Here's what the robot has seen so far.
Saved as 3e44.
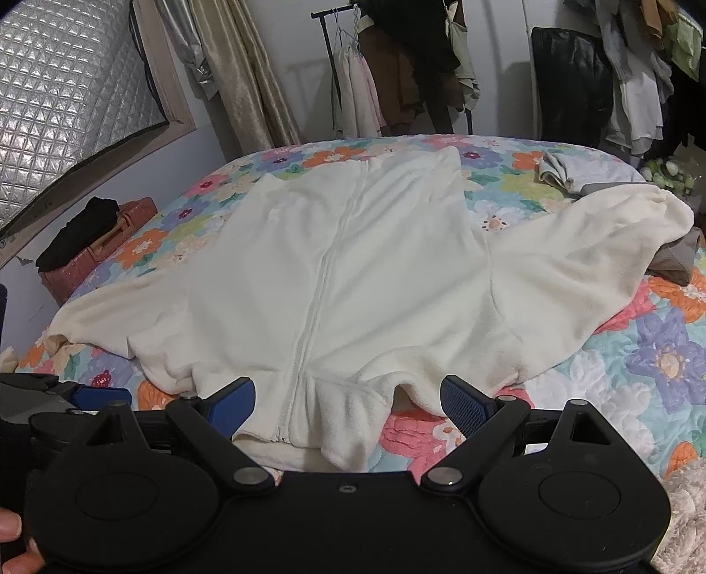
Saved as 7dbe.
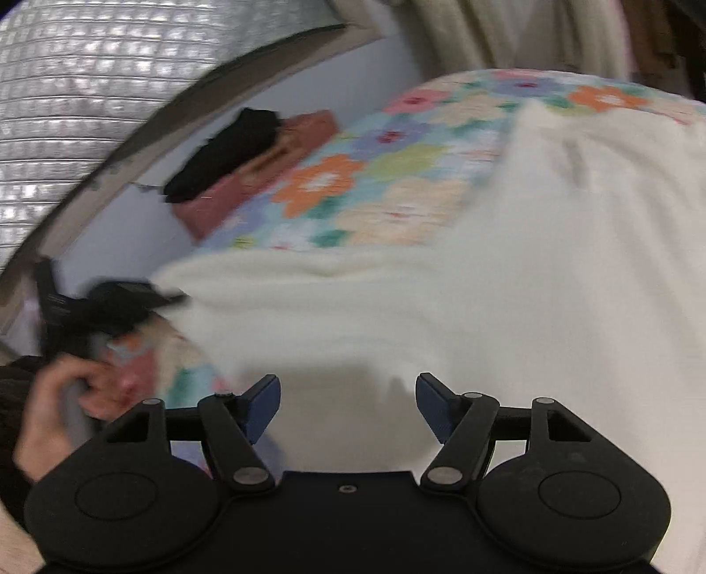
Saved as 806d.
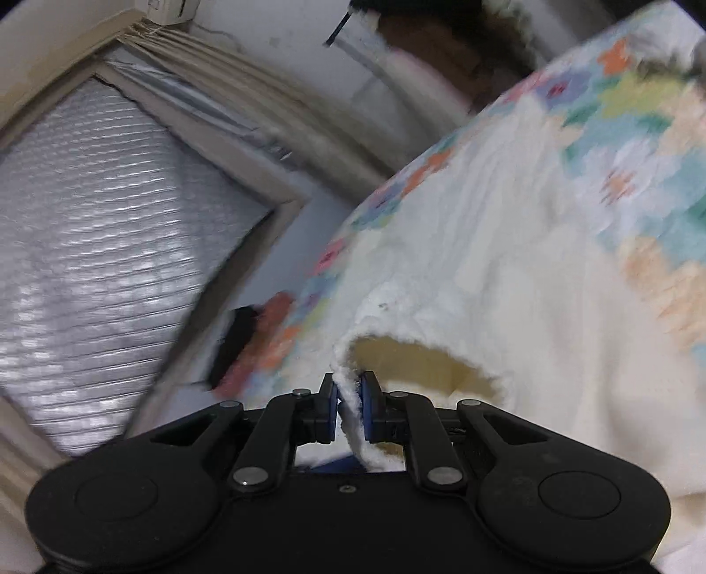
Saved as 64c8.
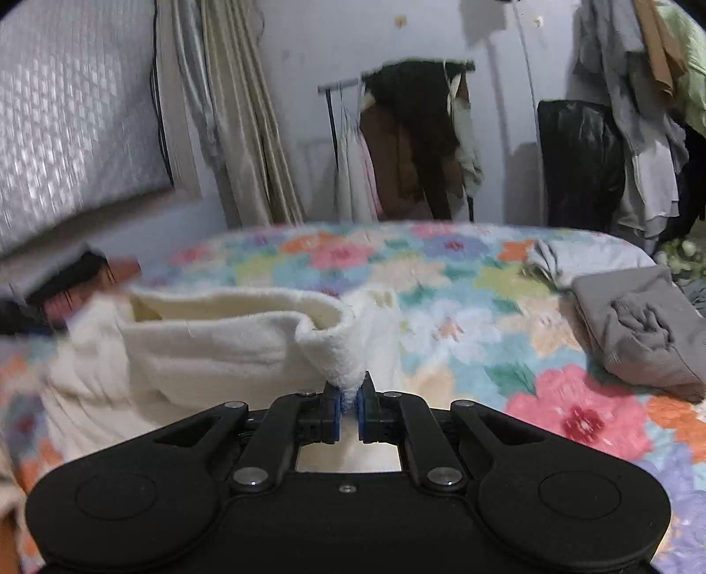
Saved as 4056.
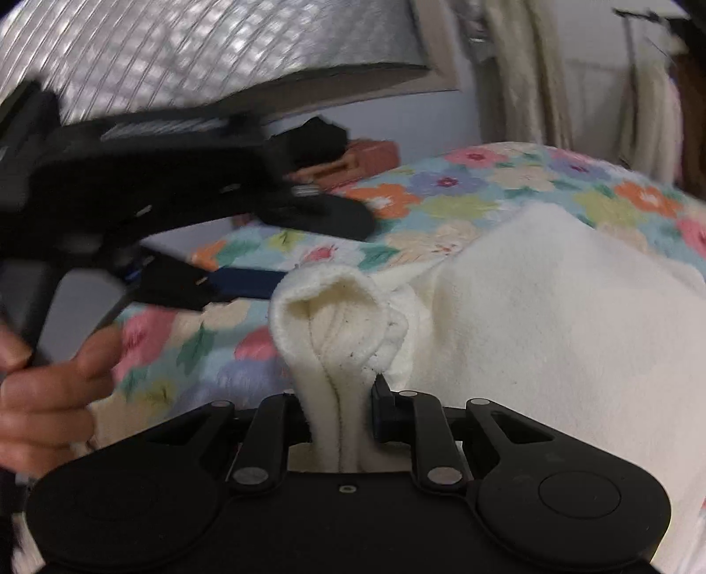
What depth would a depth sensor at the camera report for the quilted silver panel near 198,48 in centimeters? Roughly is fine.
~61 centimeters
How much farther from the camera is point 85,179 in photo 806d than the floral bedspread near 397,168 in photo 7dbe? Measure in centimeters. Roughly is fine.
61 centimeters
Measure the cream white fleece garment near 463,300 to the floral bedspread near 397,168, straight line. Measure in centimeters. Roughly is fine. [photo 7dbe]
~30 centimeters
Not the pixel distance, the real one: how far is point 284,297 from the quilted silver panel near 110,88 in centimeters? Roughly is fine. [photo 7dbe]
~80 centimeters
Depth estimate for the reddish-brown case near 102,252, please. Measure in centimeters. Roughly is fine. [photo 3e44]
~78 centimeters
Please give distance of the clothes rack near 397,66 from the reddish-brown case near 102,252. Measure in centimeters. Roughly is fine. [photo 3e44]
~120 centimeters
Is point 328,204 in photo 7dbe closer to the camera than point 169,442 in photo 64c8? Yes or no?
No
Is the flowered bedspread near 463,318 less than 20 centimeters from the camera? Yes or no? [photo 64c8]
No
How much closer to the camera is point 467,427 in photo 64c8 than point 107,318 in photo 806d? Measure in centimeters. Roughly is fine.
96 centimeters
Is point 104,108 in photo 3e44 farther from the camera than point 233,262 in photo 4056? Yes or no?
Yes
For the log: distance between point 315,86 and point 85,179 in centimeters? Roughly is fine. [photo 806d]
~121 centimeters
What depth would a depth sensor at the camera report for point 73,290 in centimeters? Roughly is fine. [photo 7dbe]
~70 centimeters
